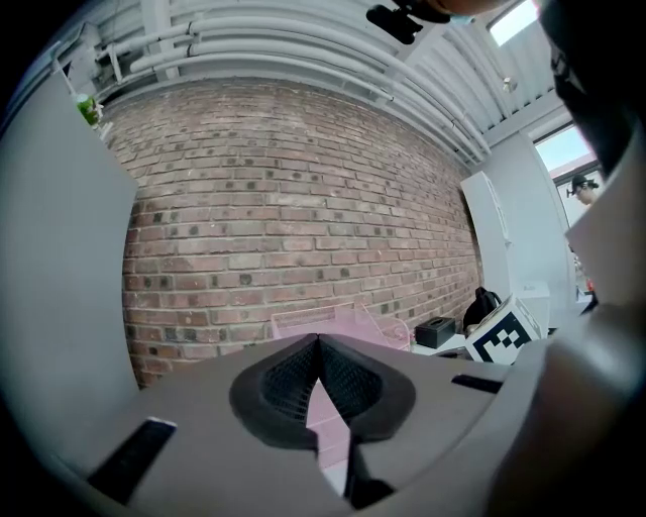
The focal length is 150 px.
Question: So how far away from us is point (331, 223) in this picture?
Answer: Depth: 612 millimeters.

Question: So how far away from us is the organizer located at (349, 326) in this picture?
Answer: Depth: 563 millimeters.

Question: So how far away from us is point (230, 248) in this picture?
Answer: Depth: 469 millimeters.

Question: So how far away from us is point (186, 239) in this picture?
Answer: Depth: 419 millimeters.

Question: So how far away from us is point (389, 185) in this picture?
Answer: Depth: 779 millimeters.

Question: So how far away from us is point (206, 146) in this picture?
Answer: Depth: 477 millimeters.

